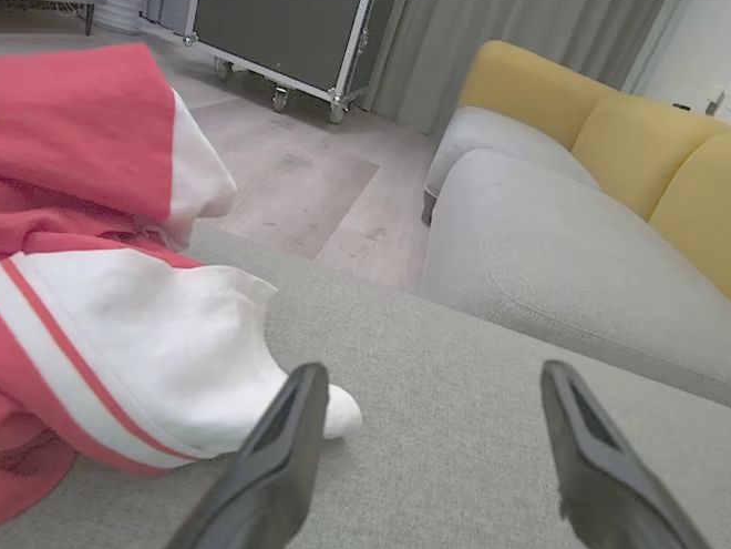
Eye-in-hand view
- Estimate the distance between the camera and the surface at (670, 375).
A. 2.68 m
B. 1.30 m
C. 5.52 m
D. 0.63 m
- D
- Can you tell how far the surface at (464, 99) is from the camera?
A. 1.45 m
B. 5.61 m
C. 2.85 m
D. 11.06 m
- C
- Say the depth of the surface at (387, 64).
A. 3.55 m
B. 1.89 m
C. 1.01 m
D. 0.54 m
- A
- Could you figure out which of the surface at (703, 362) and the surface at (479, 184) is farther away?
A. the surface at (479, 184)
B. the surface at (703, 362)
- A
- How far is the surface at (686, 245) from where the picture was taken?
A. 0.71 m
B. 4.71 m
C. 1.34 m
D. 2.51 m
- C
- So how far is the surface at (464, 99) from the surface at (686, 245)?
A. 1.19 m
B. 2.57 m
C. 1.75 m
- C
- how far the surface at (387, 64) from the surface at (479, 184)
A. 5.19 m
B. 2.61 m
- B
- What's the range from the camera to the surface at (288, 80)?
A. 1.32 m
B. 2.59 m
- B
